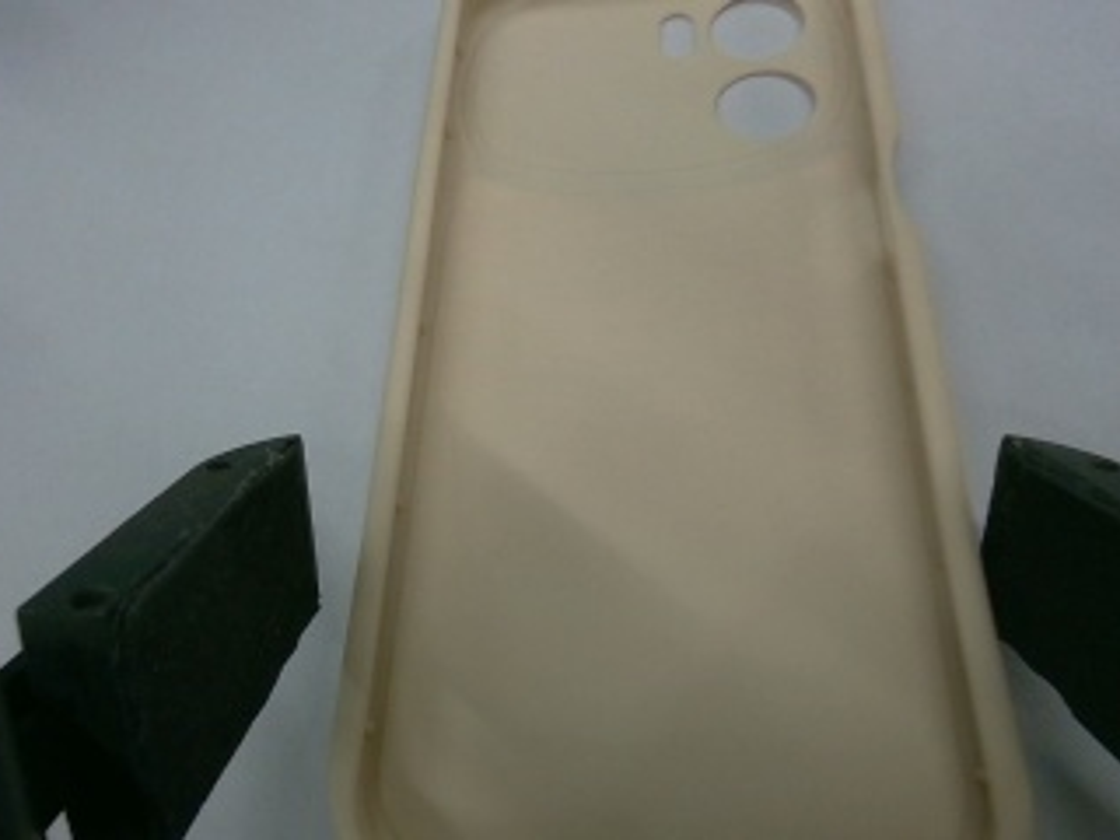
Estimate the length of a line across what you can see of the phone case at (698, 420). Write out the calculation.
Actual size ≈ 7.4 cm
Edge pixels: (383, 420), (946, 420)
Size in pixels = 946 - 383 = 563 px
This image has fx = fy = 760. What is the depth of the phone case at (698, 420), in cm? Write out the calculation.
Distance from the camera = focal length × actual size / size in pixels = 760 × 7.4 / 563 = 10.0 cm
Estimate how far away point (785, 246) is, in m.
0.120
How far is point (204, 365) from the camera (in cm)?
13.3
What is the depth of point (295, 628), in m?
0.085
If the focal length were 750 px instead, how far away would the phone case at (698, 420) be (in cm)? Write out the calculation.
Distance from the camera = focal length × actual size / size in pixels = 750 × 7.4 / 563 = 9.9 cm
